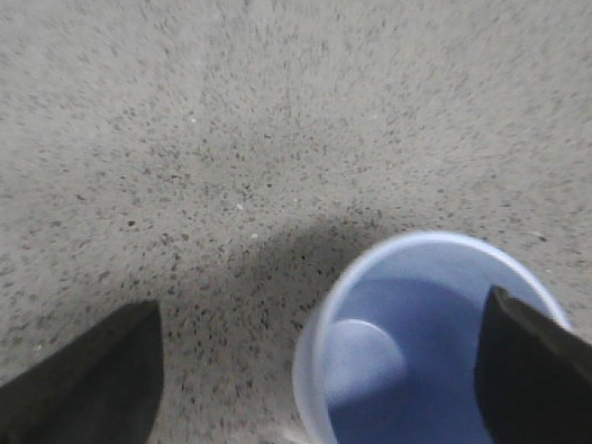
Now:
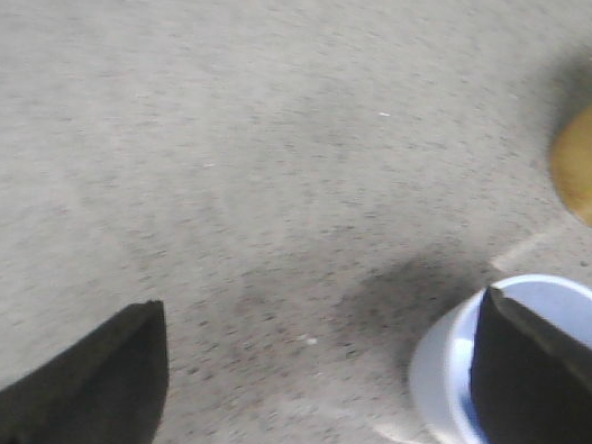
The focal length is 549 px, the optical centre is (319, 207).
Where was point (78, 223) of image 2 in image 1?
[342, 60]
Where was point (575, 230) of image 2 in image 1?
out of view
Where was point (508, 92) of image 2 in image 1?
out of view
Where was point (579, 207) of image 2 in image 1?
out of view
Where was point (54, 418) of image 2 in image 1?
on the gripper
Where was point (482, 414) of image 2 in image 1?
on the gripper
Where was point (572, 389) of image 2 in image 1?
on the gripper
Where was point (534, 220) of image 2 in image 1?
out of view
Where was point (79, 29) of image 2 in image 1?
out of view
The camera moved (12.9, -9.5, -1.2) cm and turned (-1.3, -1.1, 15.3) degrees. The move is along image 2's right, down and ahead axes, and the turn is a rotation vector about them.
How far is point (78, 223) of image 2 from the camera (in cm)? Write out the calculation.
Match in image 1: (342, 60)
Lens distortion: small
Without the rotation = (342, 60) rotated by (1.3, 1.1, -15.3) degrees = (311, 44)
Disparity in x = 311 − 78 = 233 px
Pixels from centre = 311 − 319 = -8 px
Depth = (focal length × move right − pixels from centre × move ahead) ÷ disparity = (549 × 12.9 − (-8) × (-1.2)) ÷ 233 = (7082.1 − 9.6) ÷ 233 = 7072.5 ÷ 233 = 30.4 cm
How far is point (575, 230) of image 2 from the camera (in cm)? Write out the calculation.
Match in image 1: out of view, so can't triangulate
Depth by eye ≈ 33.4 cm
